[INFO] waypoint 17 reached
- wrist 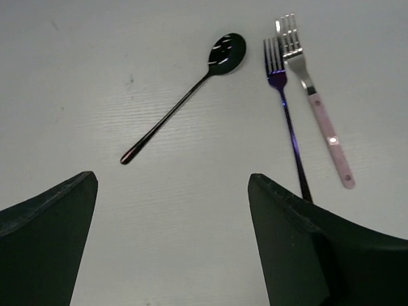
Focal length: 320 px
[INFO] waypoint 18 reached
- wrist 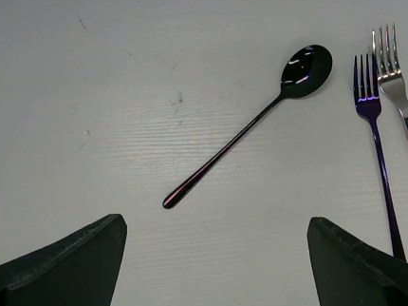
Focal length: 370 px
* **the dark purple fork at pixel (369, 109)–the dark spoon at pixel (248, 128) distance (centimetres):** 12
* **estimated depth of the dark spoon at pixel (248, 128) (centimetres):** 35
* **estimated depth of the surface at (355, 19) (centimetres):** 36
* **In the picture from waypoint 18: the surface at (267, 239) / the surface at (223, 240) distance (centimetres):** 4
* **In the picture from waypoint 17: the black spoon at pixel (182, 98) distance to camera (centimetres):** 38
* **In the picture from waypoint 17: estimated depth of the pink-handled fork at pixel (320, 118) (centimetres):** 37
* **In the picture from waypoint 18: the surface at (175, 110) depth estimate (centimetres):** 36
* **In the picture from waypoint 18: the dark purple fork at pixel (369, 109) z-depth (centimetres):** 34
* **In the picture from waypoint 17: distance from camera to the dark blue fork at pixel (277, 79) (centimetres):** 38
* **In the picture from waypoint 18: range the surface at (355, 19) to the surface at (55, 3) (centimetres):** 30
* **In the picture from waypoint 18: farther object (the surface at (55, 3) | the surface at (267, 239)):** surface at (55, 3)
